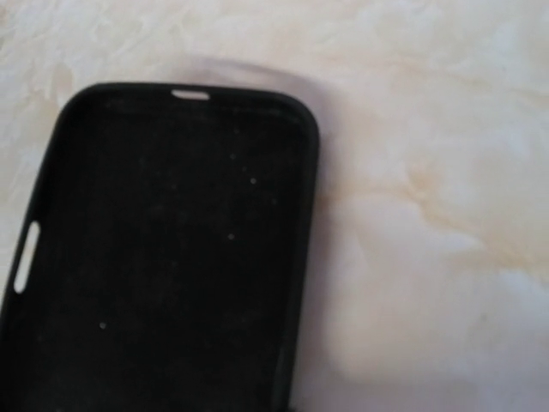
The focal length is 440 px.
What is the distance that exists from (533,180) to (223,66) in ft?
0.336

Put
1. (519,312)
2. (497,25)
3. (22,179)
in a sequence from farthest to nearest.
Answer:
(22,179)
(497,25)
(519,312)

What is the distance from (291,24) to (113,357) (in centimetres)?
11.6

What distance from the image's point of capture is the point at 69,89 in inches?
7.33

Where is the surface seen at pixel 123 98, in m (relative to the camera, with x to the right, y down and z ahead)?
(-0.048, -0.035, 0.137)

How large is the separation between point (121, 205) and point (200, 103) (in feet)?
0.131

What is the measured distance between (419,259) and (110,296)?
0.086 meters

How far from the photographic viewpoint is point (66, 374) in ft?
0.381

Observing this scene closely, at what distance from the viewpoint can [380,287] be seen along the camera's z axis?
0.324 ft

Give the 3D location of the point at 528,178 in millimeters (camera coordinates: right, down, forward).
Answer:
(59, -6, 91)

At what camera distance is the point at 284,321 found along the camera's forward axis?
102 millimetres

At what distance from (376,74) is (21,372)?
0.453 feet

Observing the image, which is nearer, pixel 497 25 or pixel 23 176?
pixel 497 25

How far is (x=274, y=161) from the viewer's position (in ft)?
0.380

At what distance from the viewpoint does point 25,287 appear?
129mm

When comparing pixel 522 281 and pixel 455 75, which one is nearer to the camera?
pixel 522 281

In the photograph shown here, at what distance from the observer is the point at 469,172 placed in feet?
0.321

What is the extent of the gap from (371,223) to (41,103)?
0.172 meters

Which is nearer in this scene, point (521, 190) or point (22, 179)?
point (521, 190)

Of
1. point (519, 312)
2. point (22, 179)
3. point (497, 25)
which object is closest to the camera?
point (519, 312)

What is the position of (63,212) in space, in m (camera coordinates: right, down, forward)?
(-0.068, 0.002, 0.135)

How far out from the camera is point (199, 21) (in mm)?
160

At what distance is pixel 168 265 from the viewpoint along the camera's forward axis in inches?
4.72
